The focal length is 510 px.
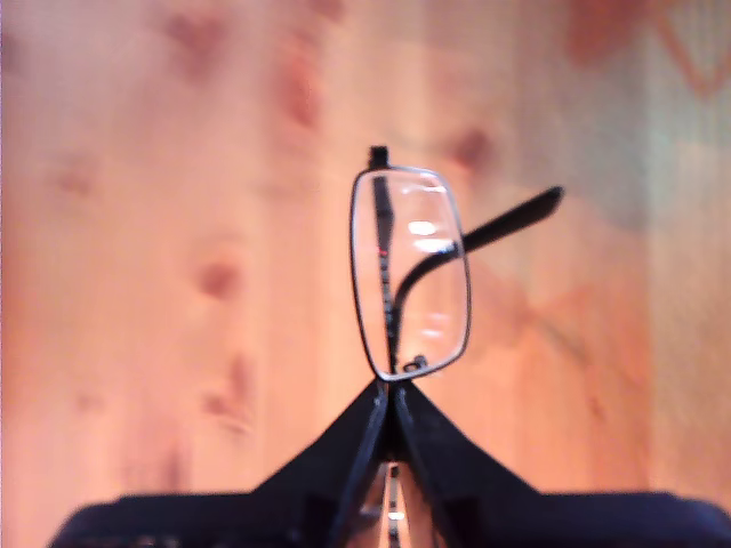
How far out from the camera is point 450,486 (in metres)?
0.080

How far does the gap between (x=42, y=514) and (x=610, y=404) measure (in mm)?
384

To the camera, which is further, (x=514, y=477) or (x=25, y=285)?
(x=25, y=285)

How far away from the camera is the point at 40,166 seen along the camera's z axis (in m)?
0.370

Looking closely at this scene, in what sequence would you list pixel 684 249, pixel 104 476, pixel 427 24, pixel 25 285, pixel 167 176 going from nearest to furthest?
pixel 684 249, pixel 427 24, pixel 167 176, pixel 104 476, pixel 25 285

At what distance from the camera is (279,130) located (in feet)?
0.873

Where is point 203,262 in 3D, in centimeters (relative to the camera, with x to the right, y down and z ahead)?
(-9.6, -1.0, 29.1)

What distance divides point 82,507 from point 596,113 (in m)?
0.388

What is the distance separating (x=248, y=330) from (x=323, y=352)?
0.049m

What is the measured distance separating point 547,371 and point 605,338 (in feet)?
0.081

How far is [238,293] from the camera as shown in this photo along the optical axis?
27.8 cm

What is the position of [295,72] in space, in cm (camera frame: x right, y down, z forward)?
(-3.9, -10.5, 26.1)

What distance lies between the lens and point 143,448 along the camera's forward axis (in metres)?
0.314

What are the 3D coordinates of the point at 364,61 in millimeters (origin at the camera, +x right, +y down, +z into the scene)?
(-4, -102, 242)

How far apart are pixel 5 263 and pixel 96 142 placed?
0.136 metres

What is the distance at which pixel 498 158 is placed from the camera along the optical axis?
21.1cm

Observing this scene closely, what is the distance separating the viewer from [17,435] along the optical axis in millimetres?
382

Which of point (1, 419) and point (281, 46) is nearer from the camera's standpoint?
point (281, 46)

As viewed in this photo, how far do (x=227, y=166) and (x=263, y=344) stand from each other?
0.099 metres

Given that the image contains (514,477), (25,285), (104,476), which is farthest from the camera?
(25,285)

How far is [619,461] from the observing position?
7.38 inches

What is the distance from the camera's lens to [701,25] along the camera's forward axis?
0.582 feet

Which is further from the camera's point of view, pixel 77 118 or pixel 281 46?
pixel 77 118
